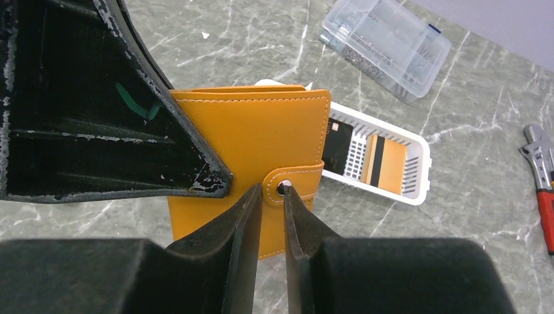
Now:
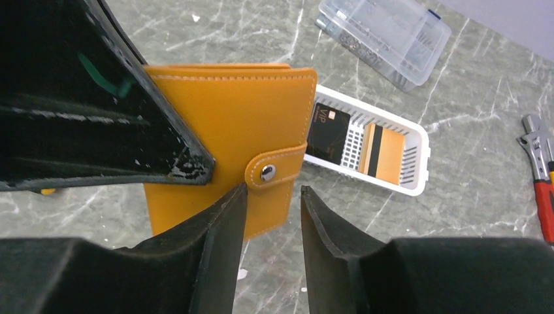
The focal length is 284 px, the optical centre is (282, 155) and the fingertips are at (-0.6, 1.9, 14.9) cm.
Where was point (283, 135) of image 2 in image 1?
[299, 153]
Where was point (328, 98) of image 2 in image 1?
[332, 111]
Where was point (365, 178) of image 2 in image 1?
[368, 188]
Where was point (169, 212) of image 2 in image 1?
[190, 221]
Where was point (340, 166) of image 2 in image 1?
[343, 176]
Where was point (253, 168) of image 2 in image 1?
[269, 182]
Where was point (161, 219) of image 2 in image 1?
[182, 226]
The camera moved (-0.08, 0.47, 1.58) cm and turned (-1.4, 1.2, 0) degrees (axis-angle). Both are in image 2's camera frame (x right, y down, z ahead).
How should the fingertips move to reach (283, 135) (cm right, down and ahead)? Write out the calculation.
In image 1: (299, 153)
Lens distortion: small
Without the rotation = (299, 153) rotated by (1.4, -1.2, 0) degrees = (293, 146)
Shift in y = 146 − 135 = 11 px
Pixels from centre = 146 − 155 = -9 px
Depth = (focal length × move down − pixels from centre × move ahead) / shift = (284 × 0.47 − (-9) × 1.58) / 11 = (133.48 − (-14.22)) / 11 = 147.7 / 11 = 13.4 cm
Right of the camera = (x − centre x) × depth / focal length = (283 − 282) × 13.4 / 284 = 0.0 cm
Down from the camera = (y − centre y) × depth / focal length = (135 − 155) × 13.4 / 284 = -0.9 cm
Offset = (right, down, depth) − fingertips = (0.0, -0.9, 13.4) − (-0.6, 1.9, 14.9) = (0.6, -2.8, -1.5) cm
Is that point where the fingertips would close? no
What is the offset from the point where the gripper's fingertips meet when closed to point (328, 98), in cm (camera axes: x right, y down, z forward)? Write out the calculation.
In image 1: (332, 111)
Lens distortion: small
Without the rotation = (332, 111) rotated by (1.4, -1.2, 0) degrees = (326, 104)
Shift in y = 104 − 98 = 6 px, too small to triangulate
Estimated depth ≈ 38.9 cm
Right of the camera = (x − centre x) × depth / focal length = (328 − 282) × 38.9 / 284 = 6.3 cm
Down from the camera = (y − centre y) × depth / focal length = (98 − 155) × 38.9 / 284 = -7.8 cm
Offset = (right, down, depth) − fingertips = (6.3, -7.8, 38.9) − (-0.6, 1.9, 14.9) = (6.9, -9.7, 24.0) cm
Is that point where the fingertips would close? no
